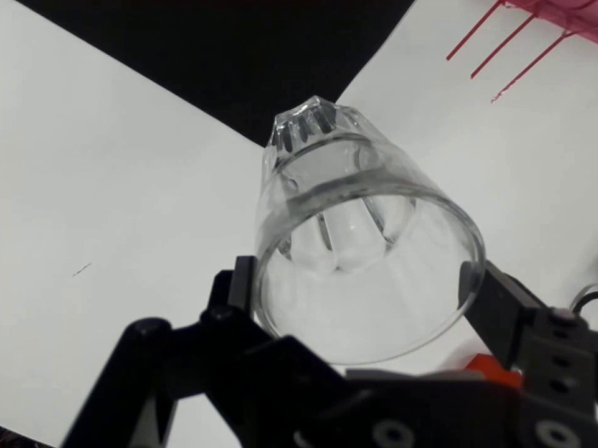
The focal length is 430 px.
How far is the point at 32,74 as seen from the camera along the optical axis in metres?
0.247

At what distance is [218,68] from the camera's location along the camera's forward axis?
0.266 meters

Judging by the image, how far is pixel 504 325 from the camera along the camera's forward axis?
0.139 m

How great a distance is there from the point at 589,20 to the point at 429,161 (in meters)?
0.129

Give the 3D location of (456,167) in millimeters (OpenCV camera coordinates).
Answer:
(124, -45, 346)

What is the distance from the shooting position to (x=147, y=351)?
3.92 inches

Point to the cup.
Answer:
(319,165)

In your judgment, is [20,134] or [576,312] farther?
[576,312]

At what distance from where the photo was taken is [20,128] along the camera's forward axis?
262 millimetres

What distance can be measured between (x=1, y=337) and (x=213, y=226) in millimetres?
210

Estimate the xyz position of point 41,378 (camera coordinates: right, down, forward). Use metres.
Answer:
(-0.240, 0.144, 0.385)

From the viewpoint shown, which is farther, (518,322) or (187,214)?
(187,214)

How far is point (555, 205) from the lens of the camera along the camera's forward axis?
392 mm

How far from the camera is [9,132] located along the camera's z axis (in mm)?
262

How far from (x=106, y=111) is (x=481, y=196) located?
299 mm

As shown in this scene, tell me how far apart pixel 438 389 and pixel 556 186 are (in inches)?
14.02

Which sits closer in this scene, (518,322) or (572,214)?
(518,322)

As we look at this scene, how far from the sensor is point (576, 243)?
42.5cm
